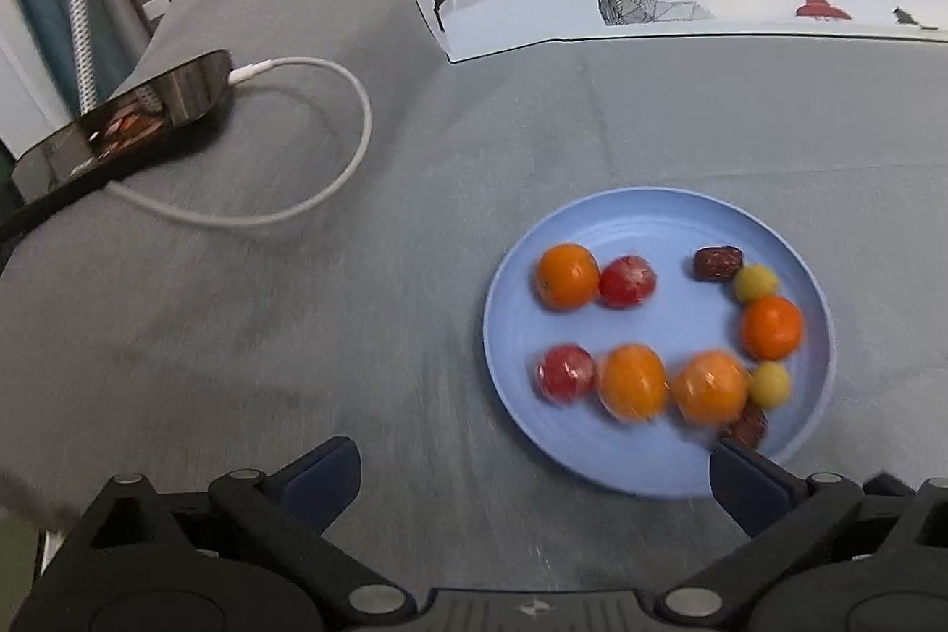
How much is the width of the orange seen at (568, 271), in centimetres?

3.7

What depth would a depth sensor at the camera report for the black phone, in centimetres?

19.6

I'd like the distance from the camera to the orange seen at (568, 271). In centimetres, please.

30.3

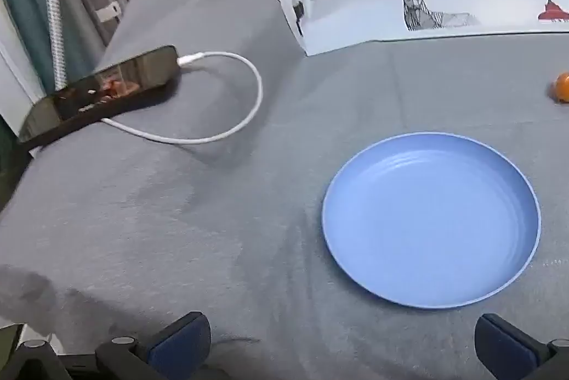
How much is the width of the blue plate, in centimetres?

20.1

What depth would a depth sensor at the camera report for the blue plate, in centimetres?

37.9

I'd like the distance from the camera to the phone seen at (142, 80). In centimetres, please.

29.8

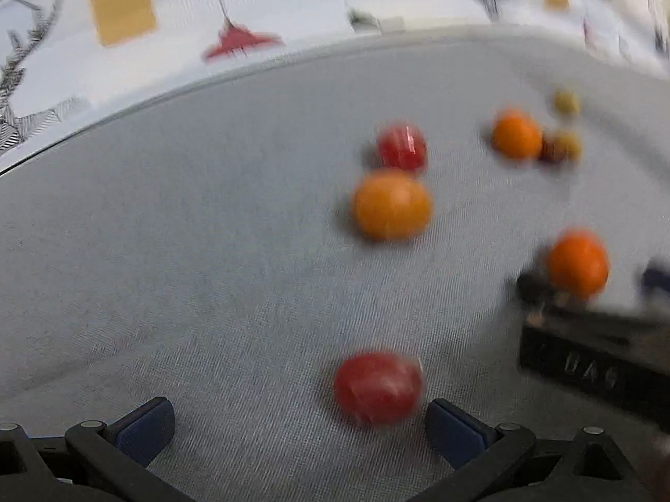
How much is the width of the red plastic-wrapped fruit seen at (376, 386), in centimetres?

3.2

What depth would a depth sensor at the camera report for the red plastic-wrapped fruit seen at (376, 386), in centimetres?

13.2

I'd like the distance from the camera to the orange fruit seen at (393, 206). In centimetres, please.

17.4

